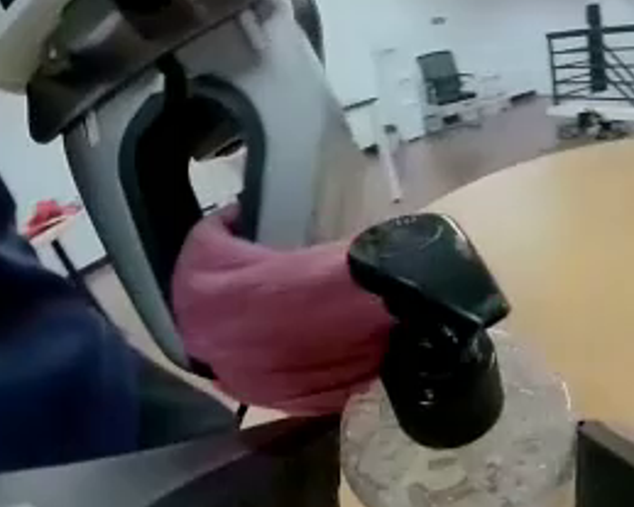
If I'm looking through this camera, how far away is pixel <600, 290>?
9.4 inches or so.
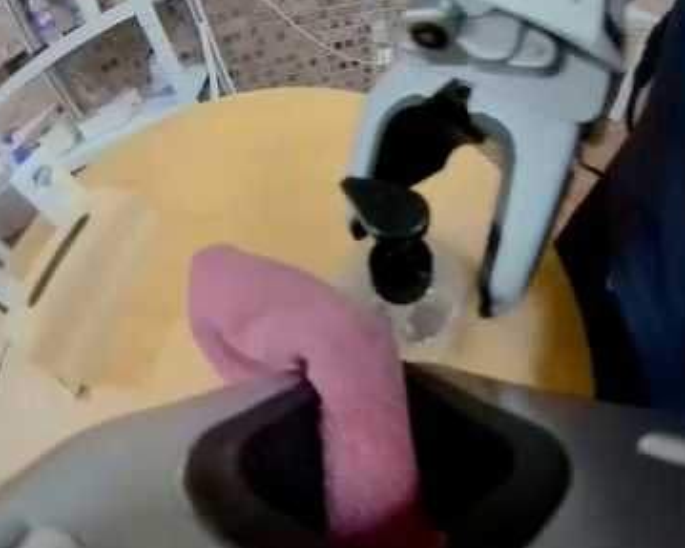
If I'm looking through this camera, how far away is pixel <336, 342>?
3.7 inches or so.
